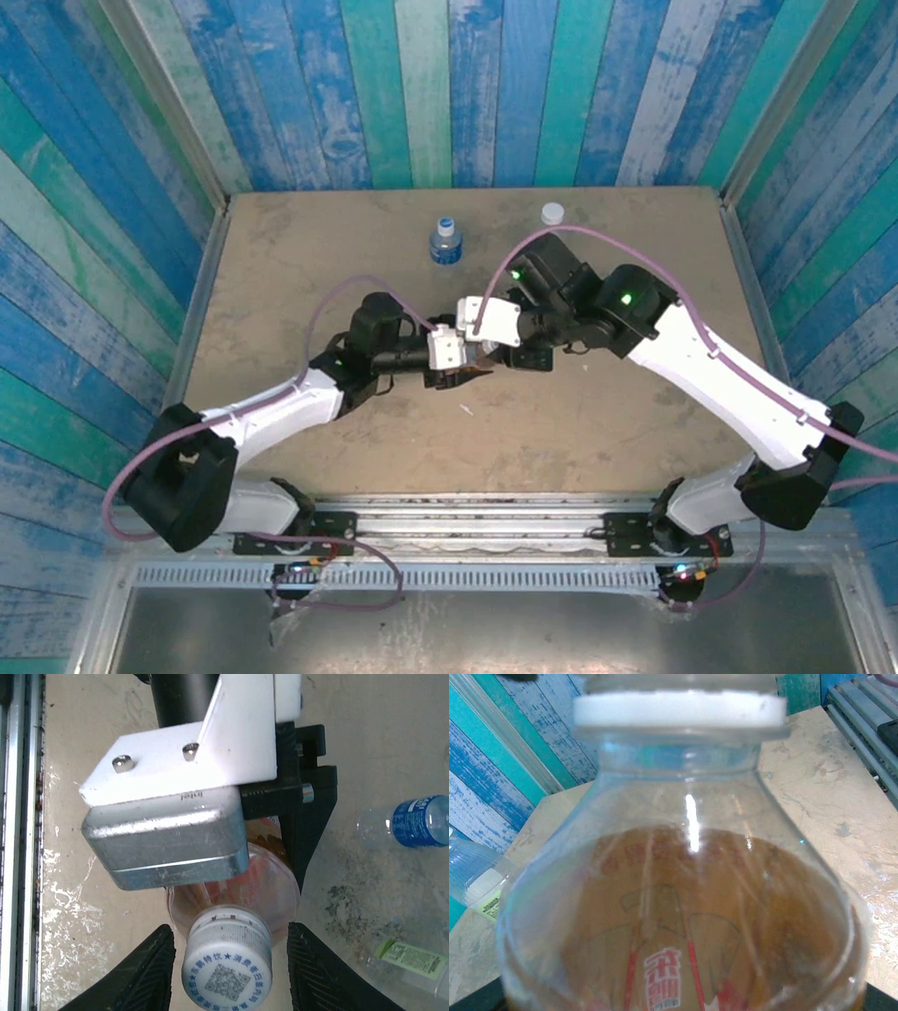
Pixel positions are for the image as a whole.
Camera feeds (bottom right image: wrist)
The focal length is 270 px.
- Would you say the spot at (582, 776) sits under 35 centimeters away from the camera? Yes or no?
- no
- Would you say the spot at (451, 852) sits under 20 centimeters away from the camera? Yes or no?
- no
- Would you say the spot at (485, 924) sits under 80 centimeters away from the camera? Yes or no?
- yes
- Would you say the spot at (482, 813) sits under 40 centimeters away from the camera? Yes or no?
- no
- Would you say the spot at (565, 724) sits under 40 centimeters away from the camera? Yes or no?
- no
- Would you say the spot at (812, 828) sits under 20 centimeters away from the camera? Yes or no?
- no
